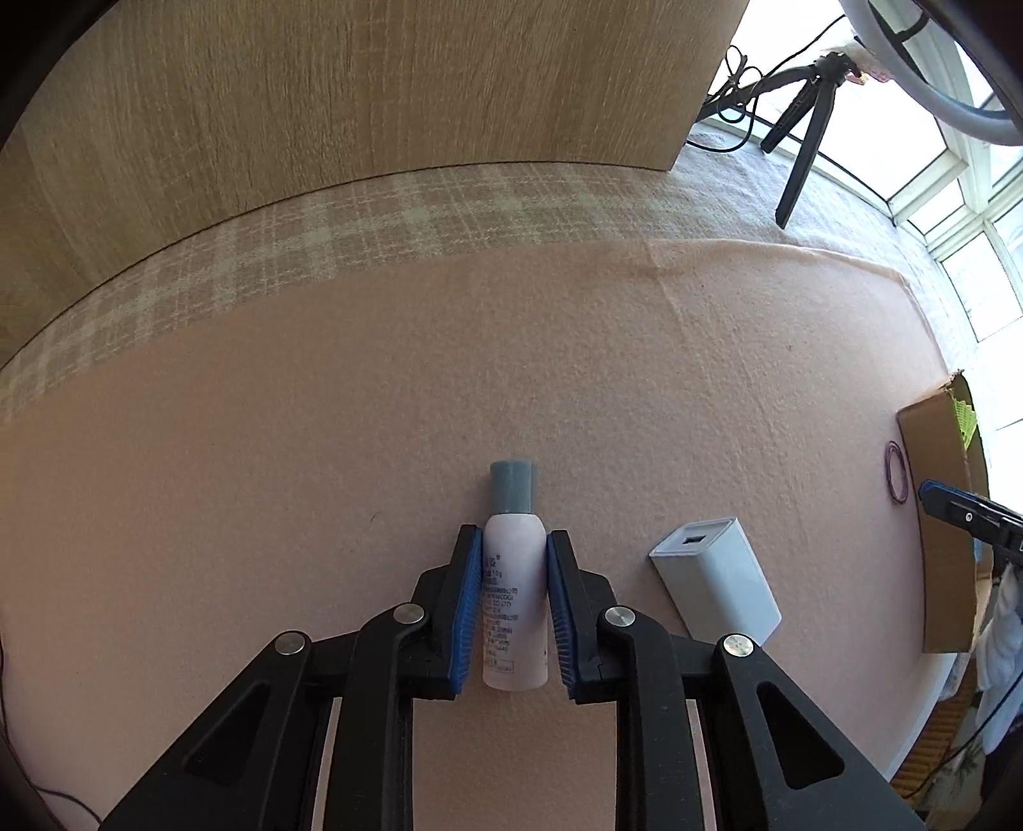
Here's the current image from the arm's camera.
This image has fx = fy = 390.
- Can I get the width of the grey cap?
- 1.3 cm
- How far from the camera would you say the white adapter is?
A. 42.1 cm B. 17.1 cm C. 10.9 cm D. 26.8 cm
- C.
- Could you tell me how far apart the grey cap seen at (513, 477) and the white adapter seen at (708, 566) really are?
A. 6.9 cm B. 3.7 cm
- A.
